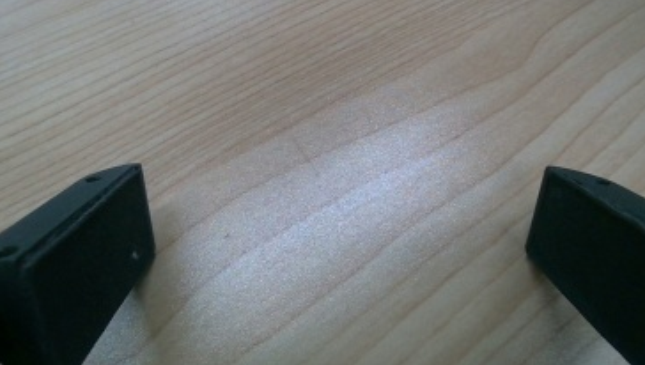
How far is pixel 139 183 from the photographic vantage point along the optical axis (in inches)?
3.12

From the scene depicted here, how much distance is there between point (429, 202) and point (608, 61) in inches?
3.16

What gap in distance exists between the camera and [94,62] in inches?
4.64

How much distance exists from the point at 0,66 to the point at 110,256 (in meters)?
0.091

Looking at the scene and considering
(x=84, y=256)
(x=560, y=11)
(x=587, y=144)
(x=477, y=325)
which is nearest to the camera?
(x=84, y=256)

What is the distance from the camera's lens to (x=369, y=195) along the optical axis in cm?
10.3

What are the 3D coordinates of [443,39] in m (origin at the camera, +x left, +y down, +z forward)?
(-0.039, -0.046, 0.126)

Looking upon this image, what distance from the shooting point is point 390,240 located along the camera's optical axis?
98 millimetres

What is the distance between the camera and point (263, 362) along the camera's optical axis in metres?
0.086

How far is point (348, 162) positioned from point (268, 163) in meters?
0.022

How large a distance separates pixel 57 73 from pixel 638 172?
173 mm

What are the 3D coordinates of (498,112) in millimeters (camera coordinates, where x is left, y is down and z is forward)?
(-52, -21, 115)

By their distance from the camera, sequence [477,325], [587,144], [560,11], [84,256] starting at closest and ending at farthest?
[84,256] → [477,325] → [587,144] → [560,11]

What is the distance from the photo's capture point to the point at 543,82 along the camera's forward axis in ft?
0.394

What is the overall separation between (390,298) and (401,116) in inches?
2.06

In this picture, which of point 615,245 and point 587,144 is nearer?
point 615,245

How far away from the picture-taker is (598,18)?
0.132 meters

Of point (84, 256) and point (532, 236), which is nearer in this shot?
point (84, 256)

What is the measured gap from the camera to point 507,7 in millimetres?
132

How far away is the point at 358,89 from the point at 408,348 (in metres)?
0.073

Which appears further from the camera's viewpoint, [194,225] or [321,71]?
[321,71]

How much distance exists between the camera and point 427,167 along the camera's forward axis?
0.351ft

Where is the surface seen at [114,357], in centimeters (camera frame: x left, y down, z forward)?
(4.7, 4.0, 8.6)
